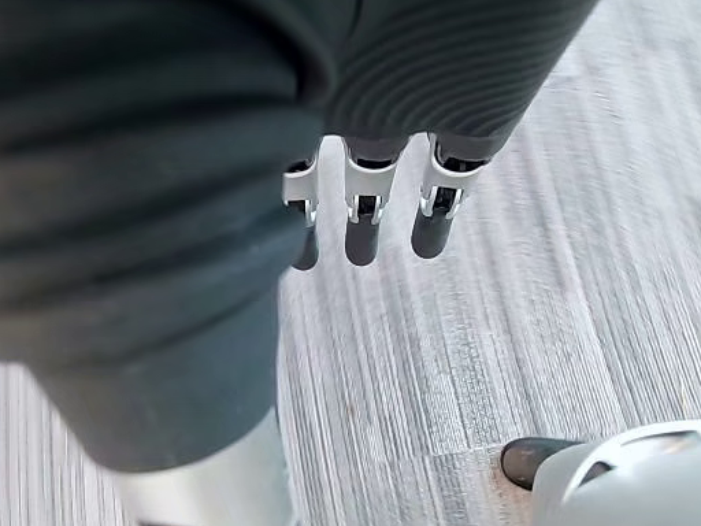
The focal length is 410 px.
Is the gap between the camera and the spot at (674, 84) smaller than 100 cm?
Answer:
Yep
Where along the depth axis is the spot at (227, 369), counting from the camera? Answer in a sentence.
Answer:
The picture puts the spot at (227, 369) at a depth of 5.9 cm.
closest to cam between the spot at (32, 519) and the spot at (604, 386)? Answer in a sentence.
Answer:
Of the spot at (32, 519) and the spot at (604, 386), the shallower in depth is the spot at (604, 386).
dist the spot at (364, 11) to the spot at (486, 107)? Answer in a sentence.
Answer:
Between the spot at (364, 11) and the spot at (486, 107), the distance is 3.9 cm.
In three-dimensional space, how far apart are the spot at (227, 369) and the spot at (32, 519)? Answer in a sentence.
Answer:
The straight-line distance between the spot at (227, 369) and the spot at (32, 519) is 94.9 cm.
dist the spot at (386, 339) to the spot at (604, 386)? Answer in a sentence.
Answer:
The distance separating the spot at (386, 339) and the spot at (604, 386) is roughly 26.9 cm.
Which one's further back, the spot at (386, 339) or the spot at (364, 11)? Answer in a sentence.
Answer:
Of the spot at (386, 339) and the spot at (364, 11), the one sitting further away is the spot at (386, 339).
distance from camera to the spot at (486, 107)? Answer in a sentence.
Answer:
Seen from the camera, the spot at (486, 107) lies at a depth of 8.9 cm.
